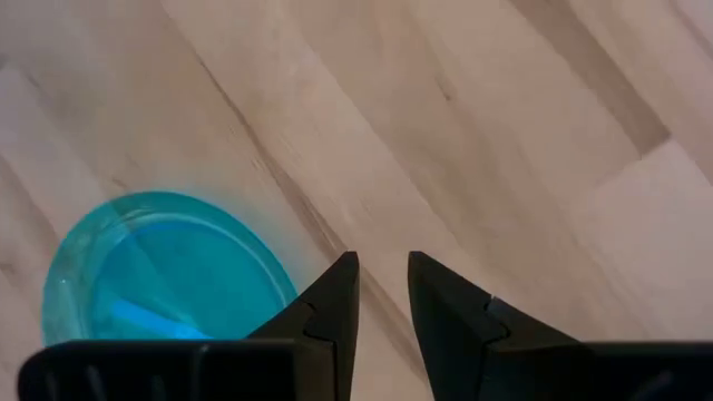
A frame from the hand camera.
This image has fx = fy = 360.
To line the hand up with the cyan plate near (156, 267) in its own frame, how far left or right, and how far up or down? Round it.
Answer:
left by 0.12 metres; down by 0.04 metres
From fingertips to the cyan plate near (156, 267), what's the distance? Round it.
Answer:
approximately 0.14 metres
